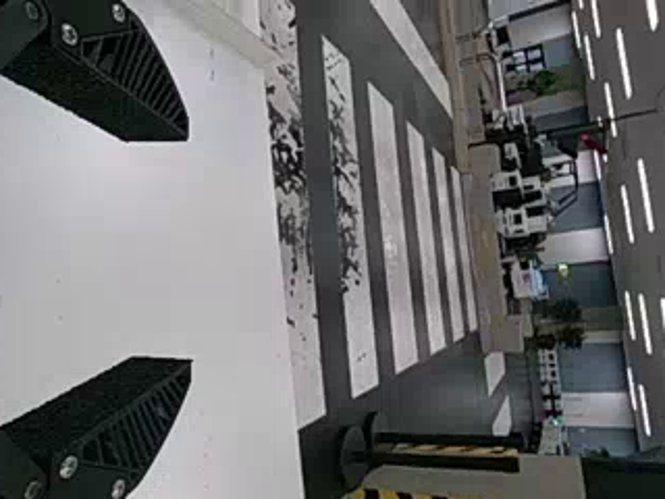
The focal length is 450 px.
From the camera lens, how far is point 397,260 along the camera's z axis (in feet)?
11.815

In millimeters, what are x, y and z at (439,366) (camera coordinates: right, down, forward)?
(1025, 1121, 4268)

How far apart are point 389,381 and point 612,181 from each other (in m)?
10.057

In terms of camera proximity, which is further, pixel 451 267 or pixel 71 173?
pixel 451 267

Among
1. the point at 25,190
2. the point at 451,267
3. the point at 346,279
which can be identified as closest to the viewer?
the point at 25,190

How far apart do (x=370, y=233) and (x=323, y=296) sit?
85.3cm

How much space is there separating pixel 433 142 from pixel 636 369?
30.377ft

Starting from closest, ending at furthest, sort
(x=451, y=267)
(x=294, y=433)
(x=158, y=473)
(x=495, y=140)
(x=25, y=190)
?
(x=25, y=190) < (x=158, y=473) < (x=294, y=433) < (x=451, y=267) < (x=495, y=140)

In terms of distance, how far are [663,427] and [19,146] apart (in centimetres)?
1083.7

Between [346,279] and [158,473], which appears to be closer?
[158,473]

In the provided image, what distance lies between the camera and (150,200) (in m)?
0.563

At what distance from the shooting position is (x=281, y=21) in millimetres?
2419

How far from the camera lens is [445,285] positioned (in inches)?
192.94

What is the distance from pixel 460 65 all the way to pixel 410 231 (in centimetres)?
409.6

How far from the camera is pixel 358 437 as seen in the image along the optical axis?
8.309ft

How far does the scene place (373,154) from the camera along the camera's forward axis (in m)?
3.418

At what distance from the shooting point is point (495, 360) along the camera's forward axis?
23.499 feet

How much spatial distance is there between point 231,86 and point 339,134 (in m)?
2.249

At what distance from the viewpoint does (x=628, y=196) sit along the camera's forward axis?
28.787 feet

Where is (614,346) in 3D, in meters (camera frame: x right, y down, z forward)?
(7.861, 2.699, 12.192)

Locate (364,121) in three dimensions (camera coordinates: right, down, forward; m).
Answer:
(0.242, -0.947, 3.327)

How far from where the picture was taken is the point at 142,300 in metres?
0.530
